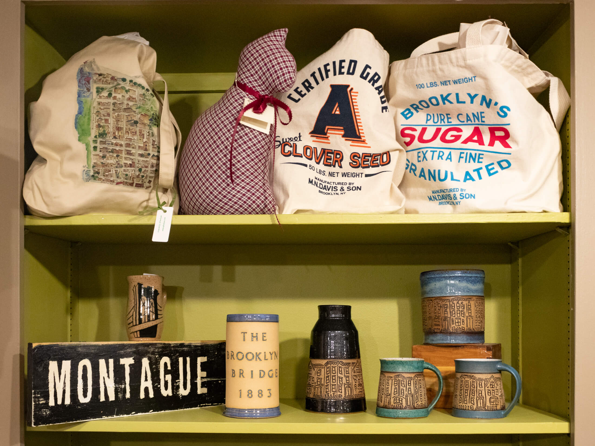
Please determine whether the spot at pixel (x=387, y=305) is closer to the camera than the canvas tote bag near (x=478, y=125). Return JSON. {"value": false}
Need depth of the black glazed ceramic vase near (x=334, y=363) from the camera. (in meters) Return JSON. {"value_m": 1.42}
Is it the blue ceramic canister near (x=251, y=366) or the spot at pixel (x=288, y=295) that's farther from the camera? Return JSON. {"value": "spot at pixel (x=288, y=295)"}
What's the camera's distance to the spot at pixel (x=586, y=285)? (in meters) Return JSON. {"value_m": 1.35}
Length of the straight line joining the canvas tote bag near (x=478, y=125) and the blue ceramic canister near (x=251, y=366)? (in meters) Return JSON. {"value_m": 0.58}
